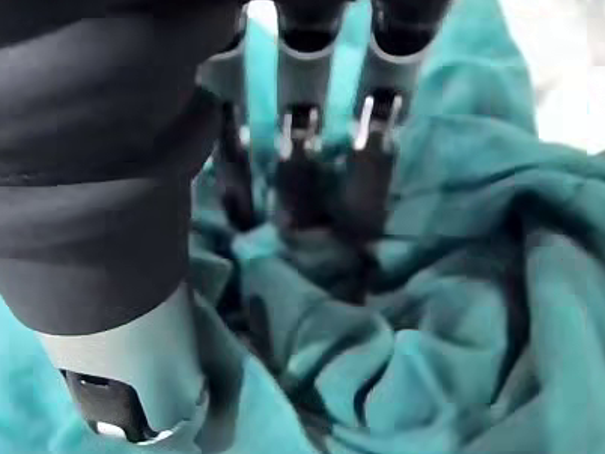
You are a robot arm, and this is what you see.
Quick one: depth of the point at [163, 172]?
6.0 cm.

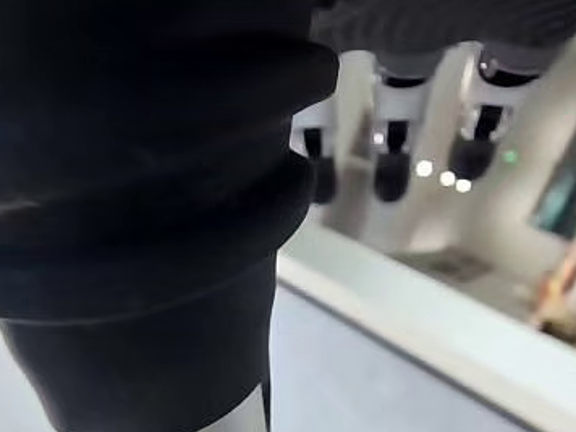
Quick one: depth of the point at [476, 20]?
8.6 cm.

